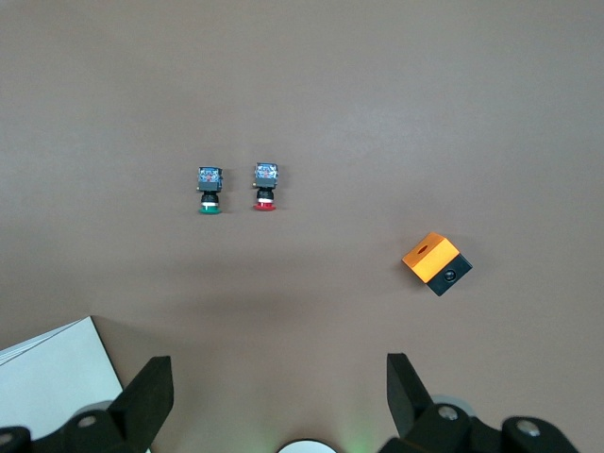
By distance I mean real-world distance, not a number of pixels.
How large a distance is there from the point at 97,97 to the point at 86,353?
17.68 inches

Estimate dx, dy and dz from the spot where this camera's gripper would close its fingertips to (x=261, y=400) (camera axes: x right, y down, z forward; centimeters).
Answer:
(-7.0, 26.9, 52.8)

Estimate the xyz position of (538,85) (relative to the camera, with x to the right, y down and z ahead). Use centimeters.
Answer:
(38.8, -23.6, 59.8)

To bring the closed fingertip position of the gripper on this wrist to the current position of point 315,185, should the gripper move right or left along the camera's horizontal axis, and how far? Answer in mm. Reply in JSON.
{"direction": "right", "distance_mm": 31}

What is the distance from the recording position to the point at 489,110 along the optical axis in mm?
608

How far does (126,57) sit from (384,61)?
0.44 meters

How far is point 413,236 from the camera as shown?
640 millimetres

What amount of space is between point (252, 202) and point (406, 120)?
29.9 cm

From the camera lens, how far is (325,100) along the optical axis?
0.62 meters

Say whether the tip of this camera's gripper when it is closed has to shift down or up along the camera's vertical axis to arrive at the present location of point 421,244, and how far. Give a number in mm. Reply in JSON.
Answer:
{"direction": "up", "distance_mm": 31}

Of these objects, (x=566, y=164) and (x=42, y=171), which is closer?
(x=566, y=164)

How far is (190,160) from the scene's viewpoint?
0.64m

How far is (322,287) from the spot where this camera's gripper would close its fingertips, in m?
0.50

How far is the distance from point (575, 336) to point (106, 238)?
86.8cm

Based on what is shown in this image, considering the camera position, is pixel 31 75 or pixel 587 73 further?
pixel 31 75

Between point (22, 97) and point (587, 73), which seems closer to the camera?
point (587, 73)

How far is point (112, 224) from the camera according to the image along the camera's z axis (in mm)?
663

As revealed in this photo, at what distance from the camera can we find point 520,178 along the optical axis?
0.62 metres

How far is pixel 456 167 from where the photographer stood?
0.62 m

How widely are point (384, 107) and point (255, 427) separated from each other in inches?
25.08

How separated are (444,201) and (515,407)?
40.9 cm

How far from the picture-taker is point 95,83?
633mm

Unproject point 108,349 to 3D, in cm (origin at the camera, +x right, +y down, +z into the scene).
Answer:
(-37.3, 23.2, 68.9)

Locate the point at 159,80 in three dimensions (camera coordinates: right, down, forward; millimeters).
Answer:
(-251, -255, 627)

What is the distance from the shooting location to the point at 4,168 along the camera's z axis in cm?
65.8
